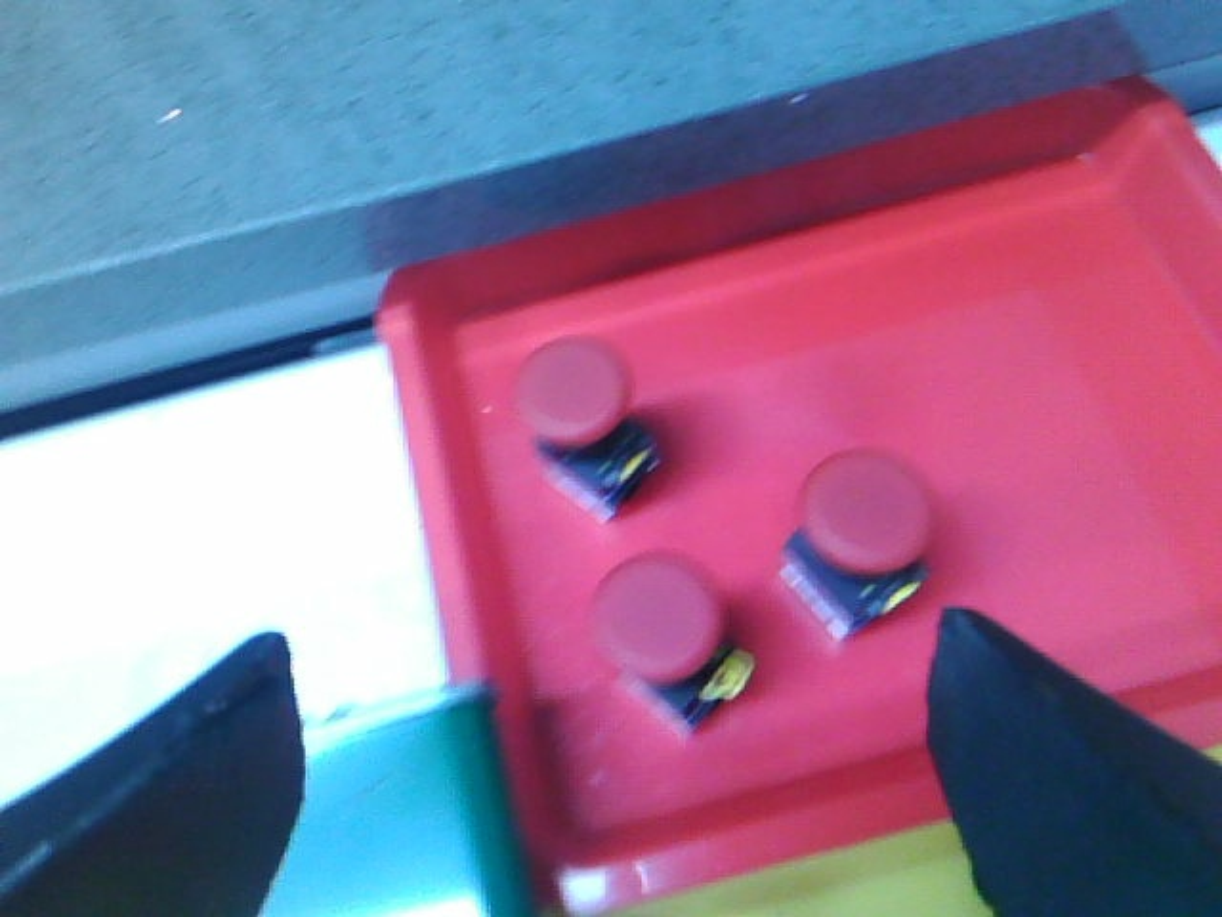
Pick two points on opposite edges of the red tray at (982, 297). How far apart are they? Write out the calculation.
Actual span ≈ 22.8 cm
Opposite edges: (770, 175), (939, 816)
Span in the image = √((939 - 770)² + (816 - 175)²) = 663 px
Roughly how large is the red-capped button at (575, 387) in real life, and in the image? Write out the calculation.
Actual span ≈ 3.5 cm
Opposite edges: (534, 429), (612, 351)
Span in the image = √((612 - 534)² + (429 - 351)²) = 110 px
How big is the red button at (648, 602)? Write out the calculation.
Actual span ≈ 3.6 cm
Opposite edges: (628, 560), (686, 677)
Span in the image = √((686 - 628)² + (677 - 560)²) = 131 px
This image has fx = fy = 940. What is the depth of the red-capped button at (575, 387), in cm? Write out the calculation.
Depth = focal length · actual span / span in the image = 940 · 3.5 / 110 = 29.9 cm
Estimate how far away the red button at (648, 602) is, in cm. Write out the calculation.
Depth = focal length · actual span / span in the image = 940 · 3.6 / 131 = 25.8 cm
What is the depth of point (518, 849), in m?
0.257
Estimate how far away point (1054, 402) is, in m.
0.353
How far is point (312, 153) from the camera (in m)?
0.324
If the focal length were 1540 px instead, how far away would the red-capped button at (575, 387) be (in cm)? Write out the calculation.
Depth = focal length · actual span / span in the image = 1540 · 3.5 / 110 = 49.0 cm
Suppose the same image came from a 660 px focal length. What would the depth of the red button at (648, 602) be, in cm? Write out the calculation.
Depth = focal length · actual span / span in the image = 660 · 3.6 / 131 = 18.1 cm
